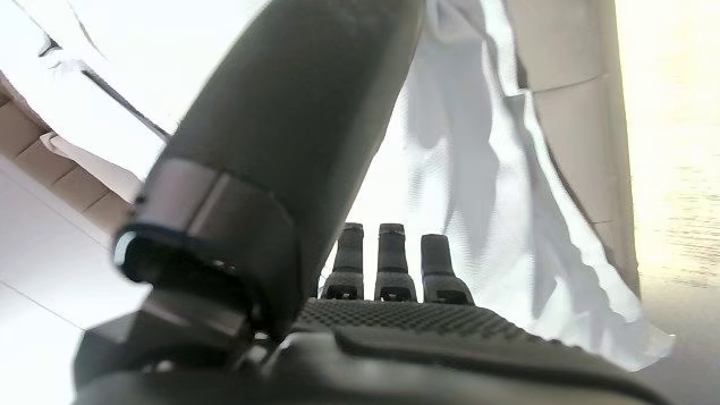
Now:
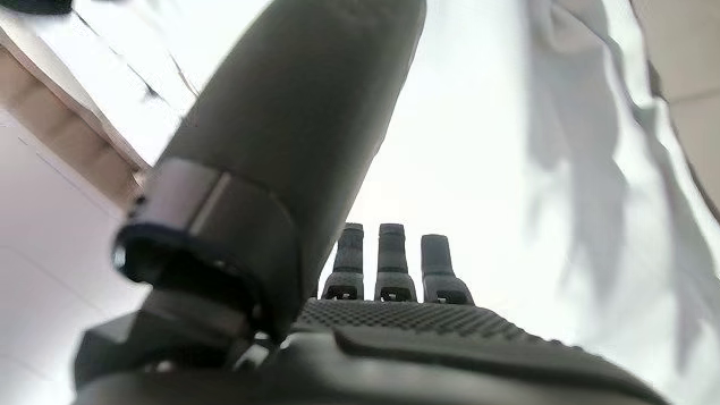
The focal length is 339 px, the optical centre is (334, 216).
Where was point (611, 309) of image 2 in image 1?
[485, 267]
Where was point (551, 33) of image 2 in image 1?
[437, 23]
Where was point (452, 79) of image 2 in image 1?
hidden
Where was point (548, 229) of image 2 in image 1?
[433, 199]
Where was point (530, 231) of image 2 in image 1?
[418, 201]
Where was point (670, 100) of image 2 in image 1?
[535, 90]
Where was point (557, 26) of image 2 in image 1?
[443, 18]
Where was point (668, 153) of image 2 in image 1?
[532, 137]
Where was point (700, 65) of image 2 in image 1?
[557, 63]
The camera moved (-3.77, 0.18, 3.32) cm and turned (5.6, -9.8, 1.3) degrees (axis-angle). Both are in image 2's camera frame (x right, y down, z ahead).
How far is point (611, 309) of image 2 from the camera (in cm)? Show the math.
In image 1: (485, 267)
Lens distortion: small
Without the rotation = (485, 267) rotated by (-5.6, 9.8, -1.3) degrees = (567, 304)
Disparity in x = 567 − 611 = -44 px
Pixels from centre = 567 − 334 = 233 px
Depth = (focal length × move right − pixels from centre × move ahead) / disparity = (339 × (-3.77) − 233 × 3.32) / (-44) = (-1278.03 − 773.56) / (-44) = -2051.59 / (-44) = 46.6 cm
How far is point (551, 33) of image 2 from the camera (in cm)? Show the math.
In image 1: (437, 23)
Lens distortion: small
Without the rotation = (437, 23) rotated by (-5.6, 9.8, -1.3) degrees = (493, 51)
Disparity in x = 493 − 551 = -58 px
Pixels from centre = 493 − 334 = 159 px
Depth = (focal length × move right − pixels from centre × move ahead) / disparity = (339 × (-3.77) − 159 × 3.32) / (-58) = (-1278.03 − 527.88) / (-58) = -1805.91 / (-58) = 31.1 cm
